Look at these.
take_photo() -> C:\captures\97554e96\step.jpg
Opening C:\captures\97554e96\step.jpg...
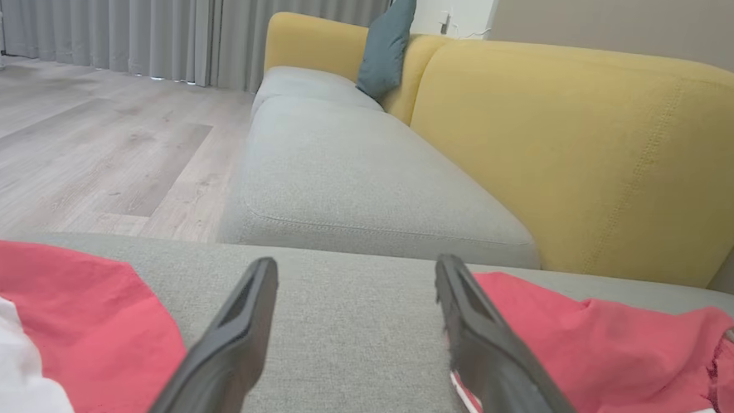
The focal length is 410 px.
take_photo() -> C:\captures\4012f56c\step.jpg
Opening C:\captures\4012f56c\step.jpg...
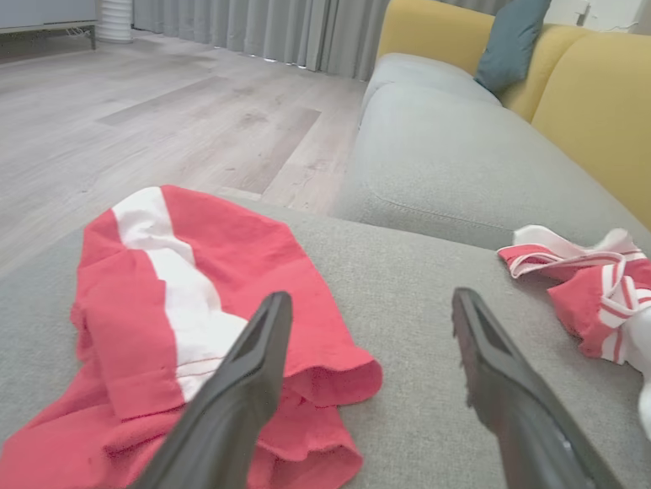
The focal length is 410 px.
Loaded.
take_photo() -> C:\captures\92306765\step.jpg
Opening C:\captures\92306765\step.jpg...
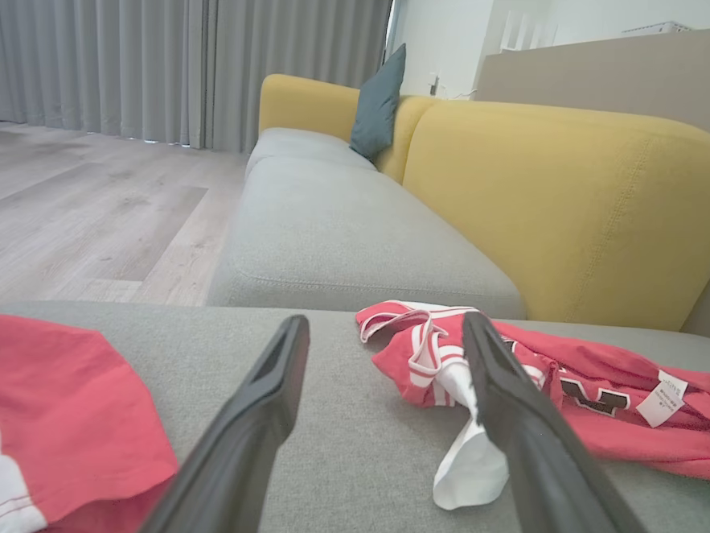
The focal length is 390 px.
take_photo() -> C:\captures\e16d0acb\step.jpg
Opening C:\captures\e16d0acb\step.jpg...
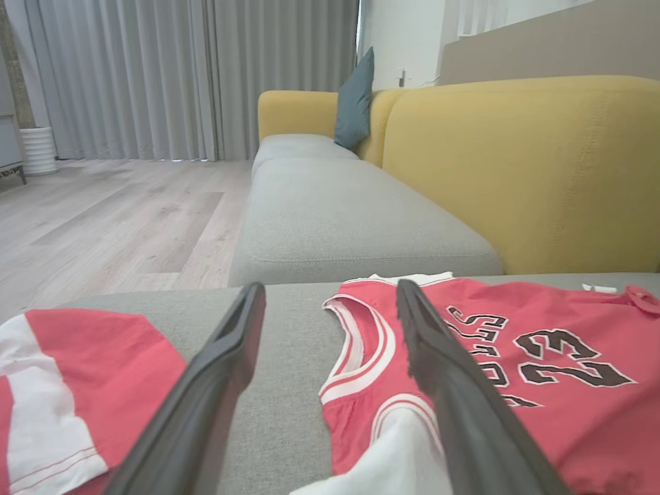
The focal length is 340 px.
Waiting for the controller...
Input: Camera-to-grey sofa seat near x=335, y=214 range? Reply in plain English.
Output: Estimated at 77.0 cm.
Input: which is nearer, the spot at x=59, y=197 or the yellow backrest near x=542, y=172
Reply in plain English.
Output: The yellow backrest near x=542, y=172 is closer.
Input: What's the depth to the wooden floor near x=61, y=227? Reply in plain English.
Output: 163.5 cm, roughly.
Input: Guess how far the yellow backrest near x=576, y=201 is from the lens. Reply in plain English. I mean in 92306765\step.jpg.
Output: It's roughly 68.3 cm from the lens.
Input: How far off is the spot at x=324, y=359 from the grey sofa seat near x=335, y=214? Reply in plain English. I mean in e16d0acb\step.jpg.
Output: About 49.5 cm apart.
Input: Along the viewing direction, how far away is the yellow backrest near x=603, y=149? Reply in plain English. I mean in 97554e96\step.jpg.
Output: 69.4 cm from the camera.
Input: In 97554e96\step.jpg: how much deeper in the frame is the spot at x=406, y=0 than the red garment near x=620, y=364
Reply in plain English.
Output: Roughly 157.7 cm farther from the camera.
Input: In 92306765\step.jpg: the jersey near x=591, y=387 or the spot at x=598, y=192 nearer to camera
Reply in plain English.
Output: The jersey near x=591, y=387 is the nearer one.
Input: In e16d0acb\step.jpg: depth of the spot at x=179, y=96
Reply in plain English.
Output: Looks like 330.8 cm.
